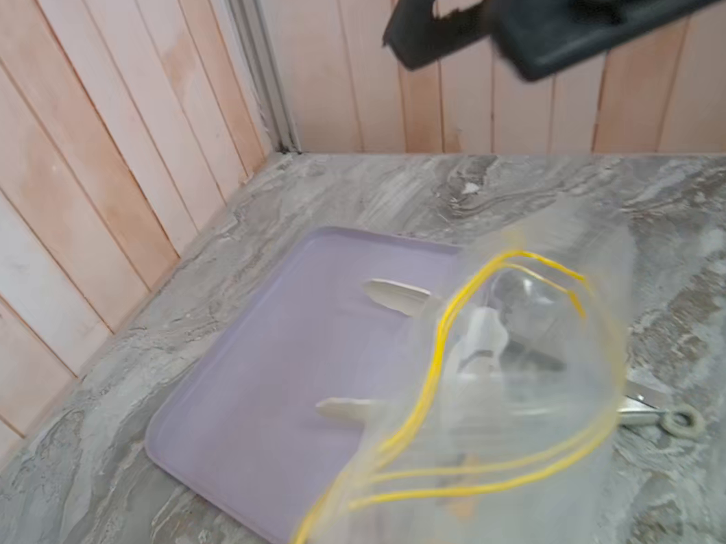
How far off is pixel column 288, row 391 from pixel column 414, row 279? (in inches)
6.3 inches
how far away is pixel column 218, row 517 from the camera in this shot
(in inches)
12.6 inches
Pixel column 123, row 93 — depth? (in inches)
19.4 inches
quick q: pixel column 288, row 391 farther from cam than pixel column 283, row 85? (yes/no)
no
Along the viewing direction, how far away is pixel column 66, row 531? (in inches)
12.8 inches
